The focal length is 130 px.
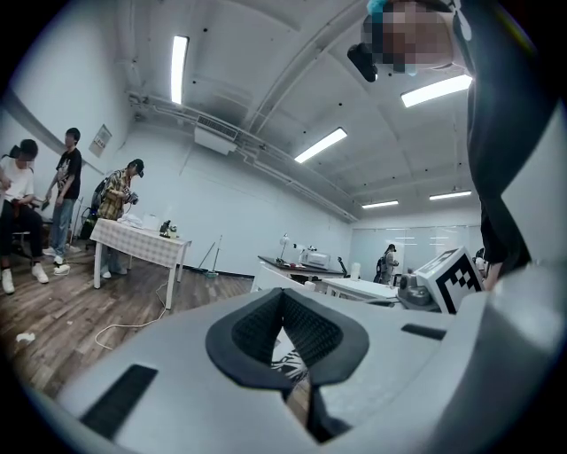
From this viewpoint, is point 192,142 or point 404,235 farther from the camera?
point 404,235

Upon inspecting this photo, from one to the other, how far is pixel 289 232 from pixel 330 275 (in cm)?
249.8

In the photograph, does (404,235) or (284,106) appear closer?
(284,106)

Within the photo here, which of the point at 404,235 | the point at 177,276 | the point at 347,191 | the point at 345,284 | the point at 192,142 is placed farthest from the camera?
the point at 347,191

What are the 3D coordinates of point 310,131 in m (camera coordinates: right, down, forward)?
(0.598, -2.368, 2.834)

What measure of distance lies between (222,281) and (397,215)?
20.984 feet

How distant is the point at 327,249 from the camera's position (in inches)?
204.27

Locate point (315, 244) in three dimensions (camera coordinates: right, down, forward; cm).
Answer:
(109.8, 65.9, 481.9)

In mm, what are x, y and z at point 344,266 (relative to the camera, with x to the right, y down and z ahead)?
(2359, 1628, 5007)

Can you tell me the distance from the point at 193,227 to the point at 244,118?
278.1 cm

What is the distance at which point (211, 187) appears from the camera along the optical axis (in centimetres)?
293.1

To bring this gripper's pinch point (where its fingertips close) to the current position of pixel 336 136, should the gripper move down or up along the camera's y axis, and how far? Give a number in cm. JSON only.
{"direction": "up", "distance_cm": 159.2}

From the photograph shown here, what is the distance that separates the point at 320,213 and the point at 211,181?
3.869 m

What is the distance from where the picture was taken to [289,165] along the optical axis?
3961 millimetres

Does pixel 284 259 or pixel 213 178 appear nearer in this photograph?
pixel 213 178

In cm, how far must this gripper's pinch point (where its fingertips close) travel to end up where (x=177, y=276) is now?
302.1

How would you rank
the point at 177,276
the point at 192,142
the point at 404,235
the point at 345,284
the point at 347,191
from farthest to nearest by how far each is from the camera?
the point at 347,191
the point at 404,235
the point at 192,142
the point at 177,276
the point at 345,284

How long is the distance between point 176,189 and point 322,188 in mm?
4619

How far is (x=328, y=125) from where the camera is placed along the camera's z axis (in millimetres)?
2565

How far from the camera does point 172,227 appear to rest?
4.737 ft

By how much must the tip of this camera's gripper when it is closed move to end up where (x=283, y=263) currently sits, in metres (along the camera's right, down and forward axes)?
(-0.050, 0.414, 1.507)

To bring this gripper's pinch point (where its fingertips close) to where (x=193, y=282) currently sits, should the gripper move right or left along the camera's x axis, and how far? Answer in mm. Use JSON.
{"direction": "left", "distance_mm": 1749}

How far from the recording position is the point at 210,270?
2906 mm

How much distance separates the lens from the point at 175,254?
1119 mm

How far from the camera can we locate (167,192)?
2349 mm

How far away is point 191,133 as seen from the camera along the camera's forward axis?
8.079 ft

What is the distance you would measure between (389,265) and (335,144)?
11.826 feet
